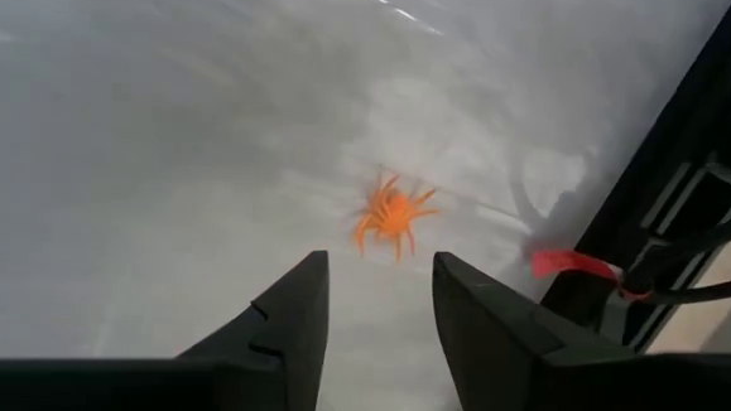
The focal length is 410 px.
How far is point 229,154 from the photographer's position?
4.89 inches

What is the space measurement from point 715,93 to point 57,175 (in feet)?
0.781

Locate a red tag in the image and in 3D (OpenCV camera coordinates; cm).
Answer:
(577, 265), at (9.7, 2.7, 19.0)

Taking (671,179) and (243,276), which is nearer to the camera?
(243,276)

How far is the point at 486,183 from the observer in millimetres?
162

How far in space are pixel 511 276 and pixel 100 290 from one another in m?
0.164

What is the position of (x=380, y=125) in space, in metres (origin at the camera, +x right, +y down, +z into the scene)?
(0.005, -0.027, 0.137)

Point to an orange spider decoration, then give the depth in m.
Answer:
(390,214), 0.153 m

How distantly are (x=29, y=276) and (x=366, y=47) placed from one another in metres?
0.123

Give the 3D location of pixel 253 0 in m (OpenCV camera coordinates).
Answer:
(-0.030, -0.055, 0.109)

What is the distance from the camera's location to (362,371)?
185 mm

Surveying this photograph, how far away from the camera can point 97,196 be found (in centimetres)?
11.6

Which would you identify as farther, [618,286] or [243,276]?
[618,286]

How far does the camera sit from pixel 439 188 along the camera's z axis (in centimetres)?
15.6

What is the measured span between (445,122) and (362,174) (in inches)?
1.34

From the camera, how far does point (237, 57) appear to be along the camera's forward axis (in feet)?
0.373

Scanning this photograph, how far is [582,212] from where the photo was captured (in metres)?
0.187

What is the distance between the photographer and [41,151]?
0.350 feet

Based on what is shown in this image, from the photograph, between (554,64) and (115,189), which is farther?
(554,64)
